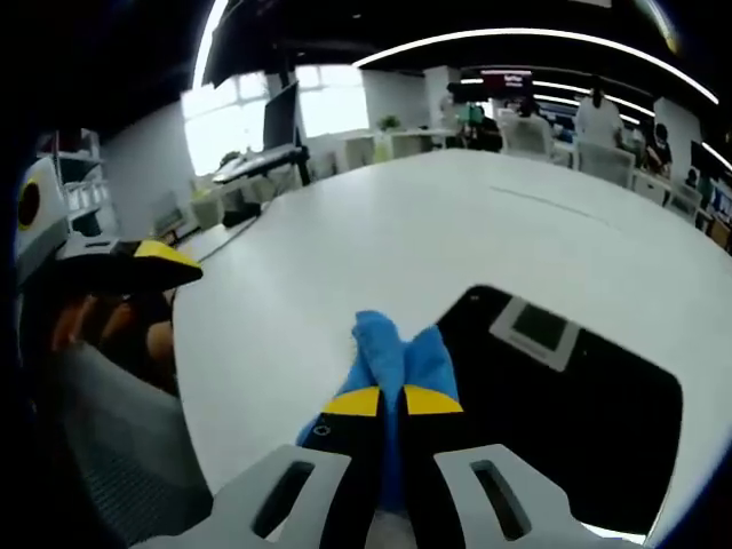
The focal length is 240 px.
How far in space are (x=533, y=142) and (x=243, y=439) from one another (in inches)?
88.73

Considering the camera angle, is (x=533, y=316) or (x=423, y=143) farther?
(x=423, y=143)

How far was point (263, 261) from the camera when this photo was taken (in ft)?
0.953

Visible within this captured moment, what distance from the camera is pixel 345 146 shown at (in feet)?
12.715

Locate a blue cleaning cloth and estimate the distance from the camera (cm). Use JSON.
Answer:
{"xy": [402, 361], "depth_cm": 11.7}

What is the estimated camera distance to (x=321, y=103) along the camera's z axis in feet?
12.725

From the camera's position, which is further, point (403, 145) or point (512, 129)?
point (403, 145)

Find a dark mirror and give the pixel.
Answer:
[571, 399]

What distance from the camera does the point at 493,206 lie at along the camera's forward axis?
348 mm

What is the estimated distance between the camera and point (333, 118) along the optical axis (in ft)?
13.580

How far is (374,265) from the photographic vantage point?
9.69 inches

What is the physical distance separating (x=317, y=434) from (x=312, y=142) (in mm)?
5091

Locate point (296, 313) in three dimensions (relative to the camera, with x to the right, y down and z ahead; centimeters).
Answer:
(-7.1, 2.9, 20.1)

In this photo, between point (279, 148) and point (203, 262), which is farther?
point (279, 148)

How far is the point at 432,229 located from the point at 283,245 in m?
0.205

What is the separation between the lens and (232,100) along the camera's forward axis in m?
2.802

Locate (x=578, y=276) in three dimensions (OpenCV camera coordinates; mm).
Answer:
(206, -5, 188)

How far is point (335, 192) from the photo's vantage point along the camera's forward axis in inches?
20.03

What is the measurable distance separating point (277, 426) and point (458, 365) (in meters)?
0.117
